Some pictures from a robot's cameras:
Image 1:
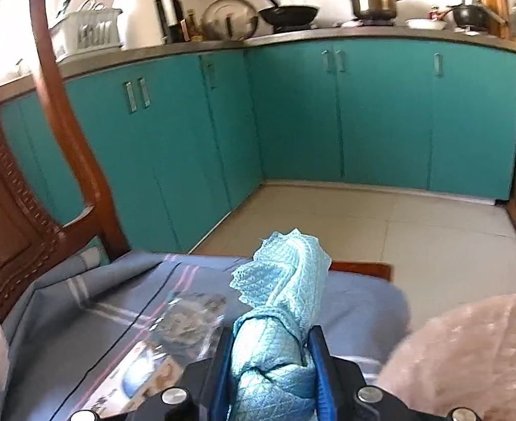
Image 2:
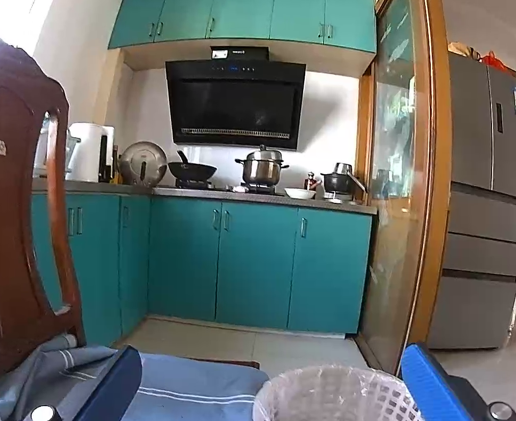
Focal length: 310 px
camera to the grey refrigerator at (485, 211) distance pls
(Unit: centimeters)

approx. 148.0 centimeters

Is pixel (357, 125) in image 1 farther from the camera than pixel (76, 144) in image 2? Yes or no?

yes

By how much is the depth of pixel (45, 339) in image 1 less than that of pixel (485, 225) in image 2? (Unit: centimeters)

116.5 centimeters

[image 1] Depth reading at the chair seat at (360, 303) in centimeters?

approx. 28.0 centimeters

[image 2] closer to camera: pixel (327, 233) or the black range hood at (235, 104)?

pixel (327, 233)

